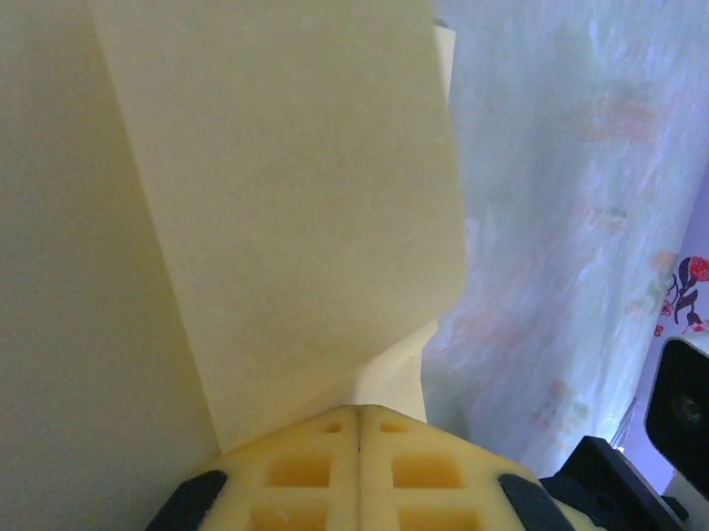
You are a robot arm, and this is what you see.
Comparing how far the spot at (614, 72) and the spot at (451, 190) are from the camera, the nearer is the spot at (451, 190).
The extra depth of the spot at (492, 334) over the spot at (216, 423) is 7.5 cm.
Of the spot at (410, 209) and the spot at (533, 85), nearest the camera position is the spot at (410, 209).
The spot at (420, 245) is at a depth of 9.5 cm.
